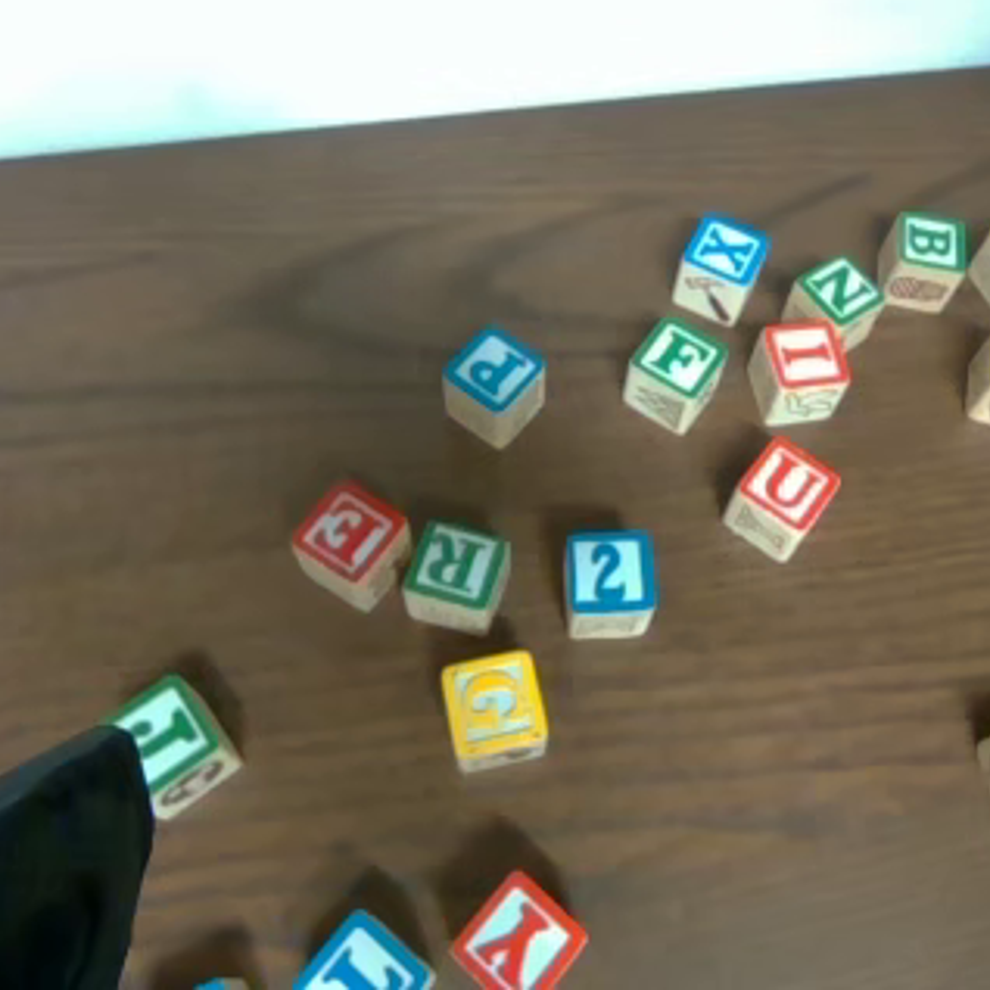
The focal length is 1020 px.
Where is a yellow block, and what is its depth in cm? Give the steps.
Pixel: (496, 705)
Edges: (484, 657), (504, 751)
Size in pixels = √((504 − 484)² + (751 − 657)²) = 96 px
Real size ≈ 3.1 cm
Depth = focal length × real size ÷ size in pixels = 1020 × 3.1 ÷ 96 = 32.9 cm
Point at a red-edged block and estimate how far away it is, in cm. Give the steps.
Pixel: (350, 543)
Edges: (308, 513), (396, 572)
Size in pixels = √((396 − 308)² + (572 − 513)²) = 106 px
Real size ≈ 3.7 cm
Depth = focal length × real size ÷ size in pixels = 1020 × 3.7 ÷ 106 = 35.6 cm
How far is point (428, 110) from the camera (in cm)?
48.8
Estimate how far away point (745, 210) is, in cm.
47.9
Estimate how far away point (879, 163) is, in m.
0.502
